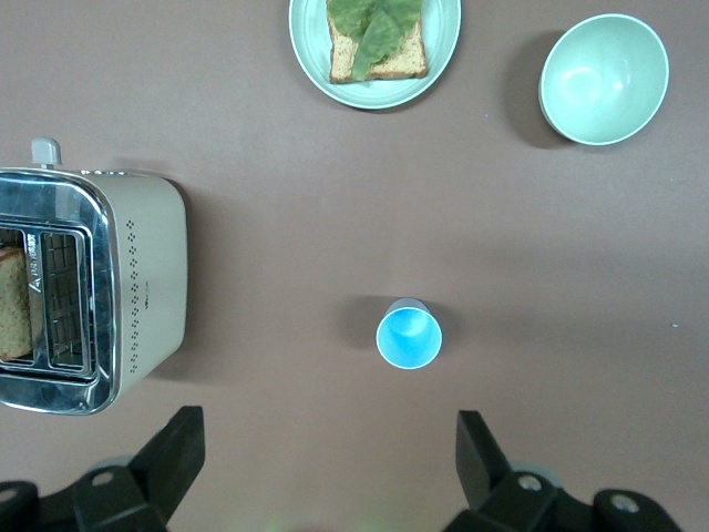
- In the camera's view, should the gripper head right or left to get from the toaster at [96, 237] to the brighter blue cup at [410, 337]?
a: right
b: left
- a
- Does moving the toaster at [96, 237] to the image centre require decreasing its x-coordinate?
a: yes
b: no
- b
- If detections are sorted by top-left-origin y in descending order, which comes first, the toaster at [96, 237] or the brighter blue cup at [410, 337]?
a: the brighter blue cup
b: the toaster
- a
